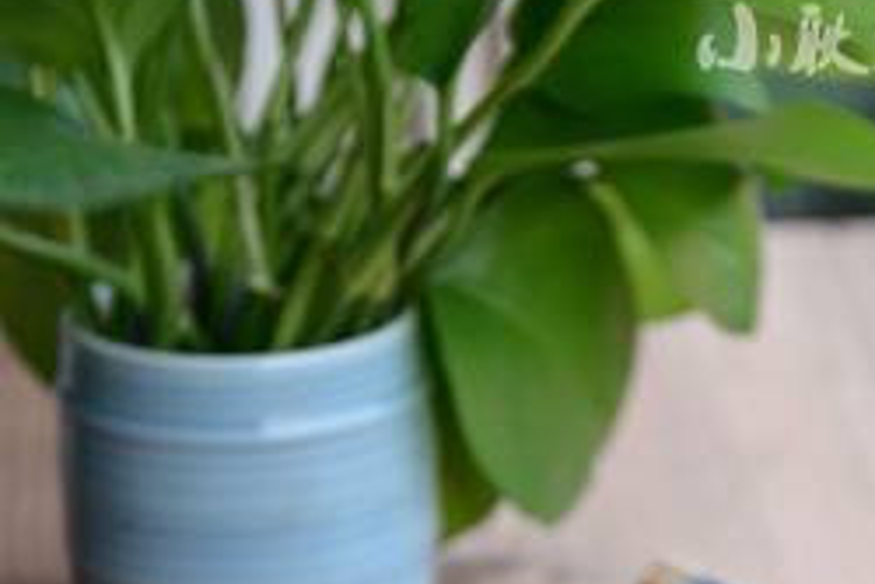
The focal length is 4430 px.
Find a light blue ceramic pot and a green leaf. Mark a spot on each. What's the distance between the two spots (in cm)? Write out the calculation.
Light blue ceramic pot: pixel (250, 512), depth ~ 92.9 cm
Green leaf: pixel (754, 152), depth ~ 91.5 cm
Difference in the image plane ~ 12.8 cm
Depth difference = 92.9 - 91.5 = 1.4 cm
Total distance = sqrt(difference in the image plane**2 + depth difference**2) = sqrt(12.8**2 + 1.4**2) = 12.9 cm
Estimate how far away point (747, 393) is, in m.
1.13
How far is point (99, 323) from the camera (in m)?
0.94
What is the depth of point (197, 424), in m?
0.92
